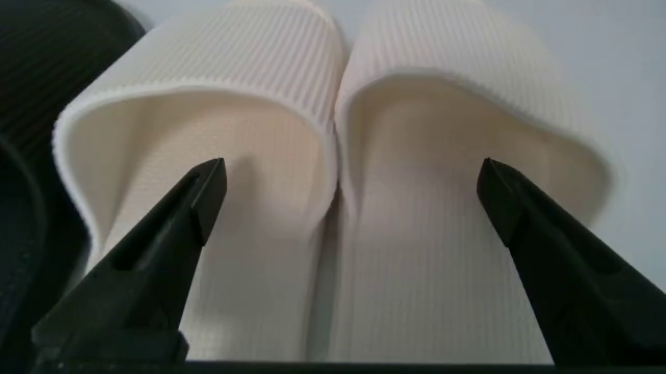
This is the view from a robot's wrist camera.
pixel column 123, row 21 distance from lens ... 21 centimetres
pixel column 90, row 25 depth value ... 20 centimetres
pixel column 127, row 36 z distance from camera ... 20 centimetres
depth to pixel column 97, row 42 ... 19 centimetres
